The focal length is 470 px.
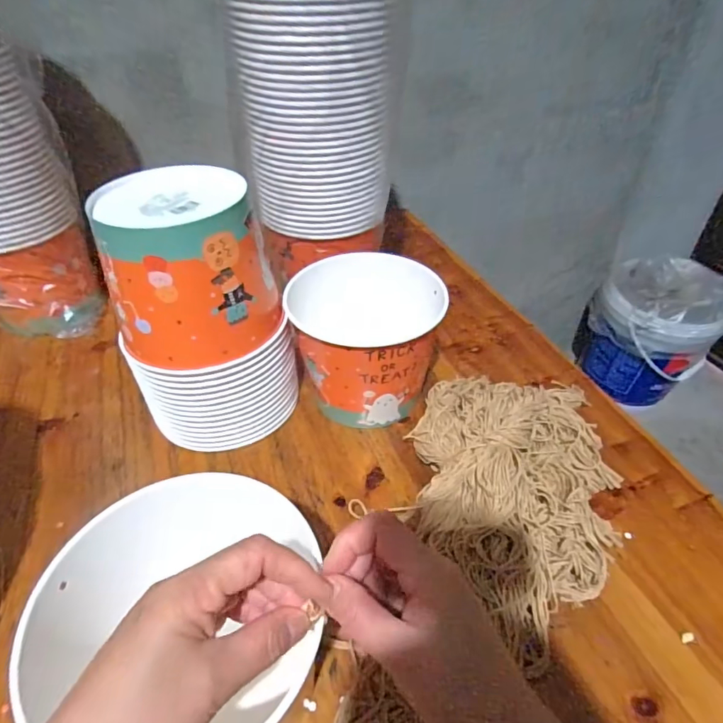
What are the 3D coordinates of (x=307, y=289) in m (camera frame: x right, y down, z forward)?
(-0.055, -0.074, 0.489)

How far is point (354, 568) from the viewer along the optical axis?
27.4 centimetres

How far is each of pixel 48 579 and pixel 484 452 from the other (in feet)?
1.090

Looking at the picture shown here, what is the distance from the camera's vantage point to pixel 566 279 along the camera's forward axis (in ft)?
4.548

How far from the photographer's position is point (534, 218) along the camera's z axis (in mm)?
1185

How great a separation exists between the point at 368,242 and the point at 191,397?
0.293 meters

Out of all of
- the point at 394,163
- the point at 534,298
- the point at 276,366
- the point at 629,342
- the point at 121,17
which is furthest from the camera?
the point at 534,298

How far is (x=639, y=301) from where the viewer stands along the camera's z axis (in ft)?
3.913

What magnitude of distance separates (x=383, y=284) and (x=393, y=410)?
0.445ft

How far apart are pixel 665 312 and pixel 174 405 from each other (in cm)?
116.9

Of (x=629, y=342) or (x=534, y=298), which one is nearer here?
(x=629, y=342)

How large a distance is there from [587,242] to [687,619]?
115.7 centimetres

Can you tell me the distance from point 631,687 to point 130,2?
3.115 ft

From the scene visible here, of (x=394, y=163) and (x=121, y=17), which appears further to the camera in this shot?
(x=394, y=163)

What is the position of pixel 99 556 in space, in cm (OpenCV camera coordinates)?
(-16.2, 12.0, 29.3)

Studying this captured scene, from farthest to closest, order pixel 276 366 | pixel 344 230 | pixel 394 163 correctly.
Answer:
pixel 394 163 → pixel 344 230 → pixel 276 366

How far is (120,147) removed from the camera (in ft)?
2.472

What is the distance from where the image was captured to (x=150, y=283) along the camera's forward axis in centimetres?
38.2

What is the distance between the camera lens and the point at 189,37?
2.275 ft

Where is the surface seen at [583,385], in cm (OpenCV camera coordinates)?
(26.2, 2.8, 56.2)

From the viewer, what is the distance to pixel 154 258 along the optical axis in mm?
373

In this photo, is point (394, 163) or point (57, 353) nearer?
point (57, 353)

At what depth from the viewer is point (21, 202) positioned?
560 mm
